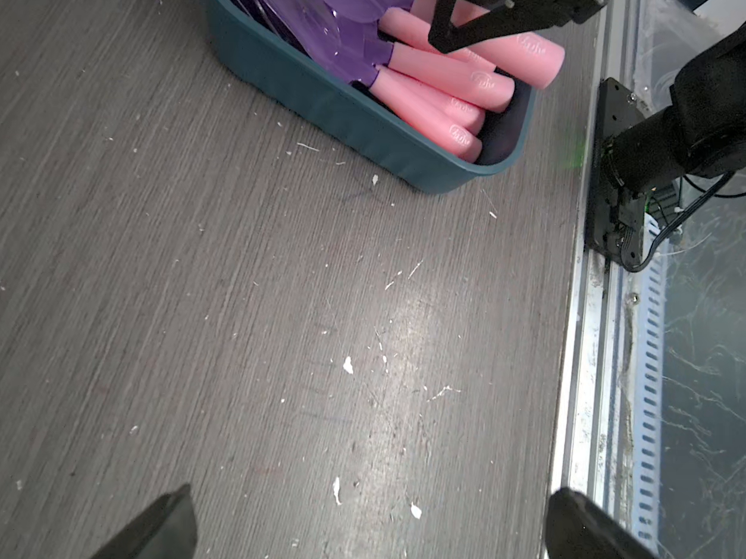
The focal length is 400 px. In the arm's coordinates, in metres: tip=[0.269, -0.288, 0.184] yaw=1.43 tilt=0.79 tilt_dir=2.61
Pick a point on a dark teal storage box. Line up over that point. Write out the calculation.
Dark teal storage box: at (259, 58)
Where the gripper would land: (266, 444)
Offset right in the picture ~ -0.023 m
Offset up in the picture ~ 0.221 m
Picture right, in the arm's axes = (cos(yaw), sin(yaw)) = (cos(1.43), sin(1.43)) = (0.140, 0.990)
Picture up, in the arm's axes = (-sin(yaw), cos(yaw)) = (-0.990, 0.140)
Move = offset right * picture right + offset up * picture up = -0.023 * (0.140, 0.990) + 0.221 * (-0.990, 0.140) = (-0.222, 0.008) m
Target = tip + move = (0.269, -0.288) + (-0.222, 0.008) = (0.047, -0.280) m
Length of the move = sqrt((-0.222)**2 + 0.008**2) = 0.222 m
Lined up before moving (within 0.02 m)? 0.222 >= 0.02, so no
